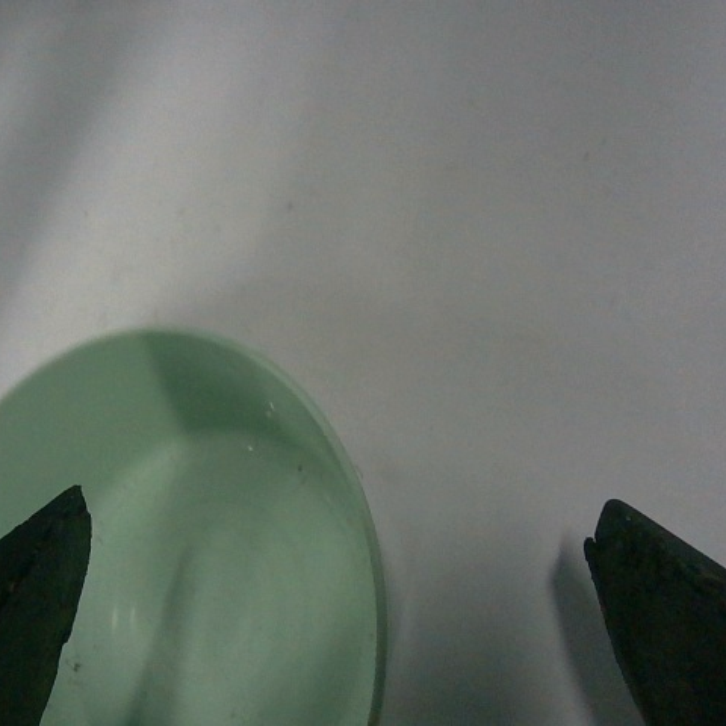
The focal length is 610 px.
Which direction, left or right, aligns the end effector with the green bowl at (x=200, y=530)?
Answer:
left
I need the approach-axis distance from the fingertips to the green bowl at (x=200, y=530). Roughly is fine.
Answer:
0.04 metres
